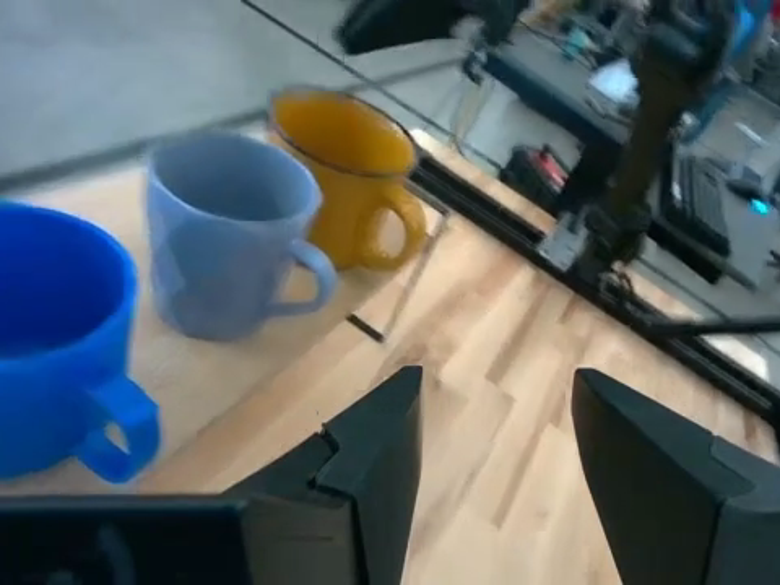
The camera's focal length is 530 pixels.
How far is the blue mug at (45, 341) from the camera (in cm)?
21.6
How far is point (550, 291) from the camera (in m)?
0.877
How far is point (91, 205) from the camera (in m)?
0.347
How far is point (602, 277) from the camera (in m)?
0.913
